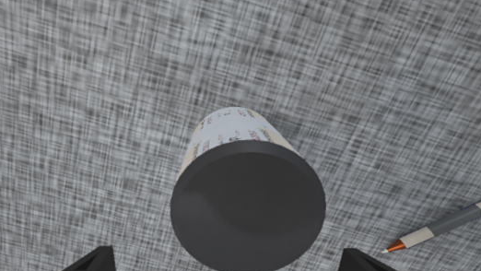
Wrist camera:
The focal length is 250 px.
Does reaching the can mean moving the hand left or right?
right
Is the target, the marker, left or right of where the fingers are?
right
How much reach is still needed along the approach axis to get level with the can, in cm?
3 cm
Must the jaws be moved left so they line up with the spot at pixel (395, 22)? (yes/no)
no
